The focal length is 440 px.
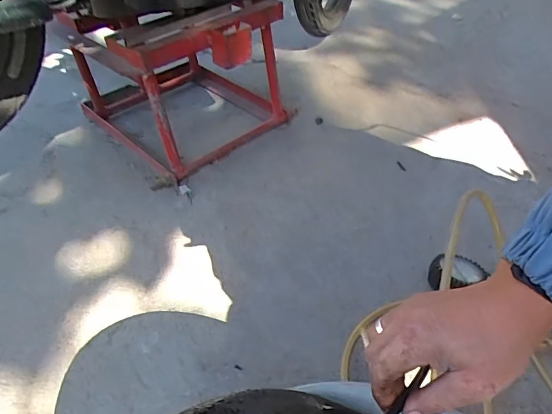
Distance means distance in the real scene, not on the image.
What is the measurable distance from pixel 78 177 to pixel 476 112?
2.786 feet

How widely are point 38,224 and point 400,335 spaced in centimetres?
63.5

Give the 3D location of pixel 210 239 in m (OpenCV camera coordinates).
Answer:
(-0.107, 0.053, 0.709)

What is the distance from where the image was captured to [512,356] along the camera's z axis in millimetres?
307

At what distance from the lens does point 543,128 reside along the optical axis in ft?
3.166

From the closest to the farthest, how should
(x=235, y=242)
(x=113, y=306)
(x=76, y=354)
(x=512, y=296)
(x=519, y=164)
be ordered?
(x=512, y=296), (x=76, y=354), (x=113, y=306), (x=235, y=242), (x=519, y=164)

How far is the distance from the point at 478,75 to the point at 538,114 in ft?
0.571

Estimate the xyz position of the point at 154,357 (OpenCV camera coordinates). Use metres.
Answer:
(-0.154, 0.192, 0.552)

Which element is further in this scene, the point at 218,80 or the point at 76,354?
the point at 218,80

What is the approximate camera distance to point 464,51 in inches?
47.11

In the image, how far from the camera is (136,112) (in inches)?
39.40

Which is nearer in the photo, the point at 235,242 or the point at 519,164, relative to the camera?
the point at 235,242

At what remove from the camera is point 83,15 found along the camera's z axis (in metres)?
0.775

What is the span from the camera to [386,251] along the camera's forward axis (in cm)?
70.2

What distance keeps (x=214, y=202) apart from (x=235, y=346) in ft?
0.938

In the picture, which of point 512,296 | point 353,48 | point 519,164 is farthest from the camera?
point 353,48

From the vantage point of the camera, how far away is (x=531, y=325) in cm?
30.5

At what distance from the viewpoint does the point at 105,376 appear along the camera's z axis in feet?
1.747

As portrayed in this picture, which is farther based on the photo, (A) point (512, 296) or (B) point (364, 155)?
(B) point (364, 155)

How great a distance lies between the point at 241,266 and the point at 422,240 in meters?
0.296

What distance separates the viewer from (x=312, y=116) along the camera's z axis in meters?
0.967

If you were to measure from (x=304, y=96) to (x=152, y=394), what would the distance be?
2.452 feet

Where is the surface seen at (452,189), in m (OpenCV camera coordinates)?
(0.317, -0.030, 0.798)
